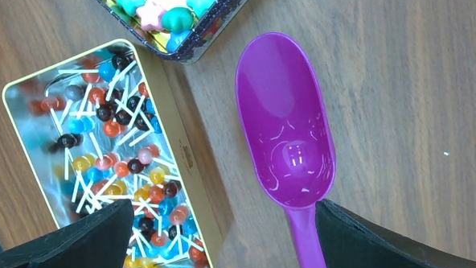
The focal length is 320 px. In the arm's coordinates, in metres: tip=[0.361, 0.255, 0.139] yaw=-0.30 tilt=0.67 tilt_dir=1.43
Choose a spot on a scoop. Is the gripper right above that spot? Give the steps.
Scoop: pixel (284, 120)
Going straight down, the gripper lands at: (241, 156)
Offset right in the image: about 0.034 m
Offset up in the image: about 0.032 m
Image right, in the arm's axes = (cos(yaw), sin(yaw)) = (cos(-0.30), sin(-0.30)) = (0.955, -0.296)
Image up, in the arm's axes = (-sin(yaw), cos(yaw)) = (0.296, 0.955)
Move = offset right * image right + offset up * image up = 0.034 * (0.955, -0.296) + 0.032 * (0.296, 0.955) = (0.042, 0.020) m
Target = tip + move = (0.361, 0.255) + (0.042, 0.020) = (0.403, 0.275) m
Length of the move = sqrt(0.042^2 + 0.020^2) = 0.047 m
Lined up (within 0.02 m)? 0.047 >= 0.02, so no
